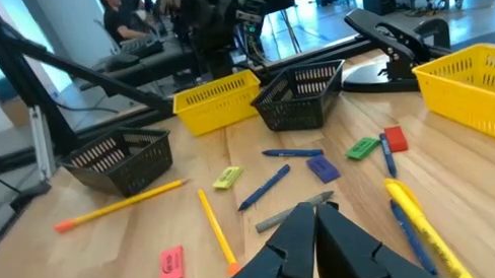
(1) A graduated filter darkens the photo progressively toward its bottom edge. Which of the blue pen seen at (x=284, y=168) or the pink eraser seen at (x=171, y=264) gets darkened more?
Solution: The pink eraser.
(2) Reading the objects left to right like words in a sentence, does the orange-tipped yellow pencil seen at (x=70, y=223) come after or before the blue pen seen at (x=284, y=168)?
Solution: Before.
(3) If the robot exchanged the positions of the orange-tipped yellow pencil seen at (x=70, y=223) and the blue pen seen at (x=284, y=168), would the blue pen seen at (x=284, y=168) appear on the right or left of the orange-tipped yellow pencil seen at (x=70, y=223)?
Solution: Left.
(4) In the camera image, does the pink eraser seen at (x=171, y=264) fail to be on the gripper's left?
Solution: No.
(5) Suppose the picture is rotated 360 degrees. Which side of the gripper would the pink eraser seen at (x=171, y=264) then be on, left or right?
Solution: Left.
